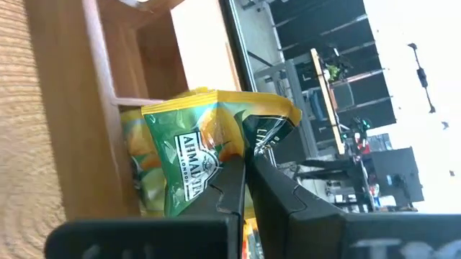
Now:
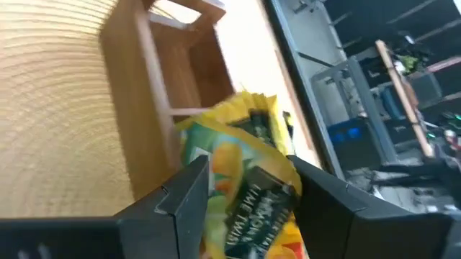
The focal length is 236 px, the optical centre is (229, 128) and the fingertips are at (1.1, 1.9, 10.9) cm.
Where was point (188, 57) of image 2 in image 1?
[137, 40]
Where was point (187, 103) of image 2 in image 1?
[134, 93]
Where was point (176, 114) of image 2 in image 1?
[122, 104]
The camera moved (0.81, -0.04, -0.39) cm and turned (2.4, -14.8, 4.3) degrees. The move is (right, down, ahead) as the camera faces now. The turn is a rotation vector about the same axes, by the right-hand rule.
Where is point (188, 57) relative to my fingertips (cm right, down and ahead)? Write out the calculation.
In image 1: (137, 40)
Lens distortion: small
Corrected for the turn = (137, 40) rotated by (-2.4, 14.8, -4.3) degrees = (197, 61)
Shift in x = 197 − 188 = 9 px, too small to triangulate
Depth ≈ 21.4 cm
Right of the camera = (x − centre x) × depth / focal length = (188 − 229) × 21.4 / 236 = -3.7 cm
Down from the camera = (y − centre y) × depth / focal length = (57 − 128) × 21.4 / 236 = -6.4 cm
From the fingertips = (right, down, depth) − fingertips = (-3.7, -6.4, 21.4) − (1.1, 1.9, 10.9) = (-4.8, -8.3, 10.5) cm
Between the fingers? no
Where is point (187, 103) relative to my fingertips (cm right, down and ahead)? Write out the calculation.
In image 1: (134, 93)
Lens distortion: small, but the point shifts too little to triangulate reliably
Depth ≈ 19.9 cm
Right of the camera = (x − centre x) × depth / focal length = (187 − 229) × 19.9 / 236 = -3.5 cm
Down from the camera = (y − centre y) × depth / focal length = (103 − 128) × 19.9 / 236 = -2.1 cm
From the fingertips = (right, down, depth) − fingertips = (-3.5, -2.1, 19.9) − (1.1, 1.9, 10.9) = (-4.6, -4.0, 9.0) cm
Between the fingers? no
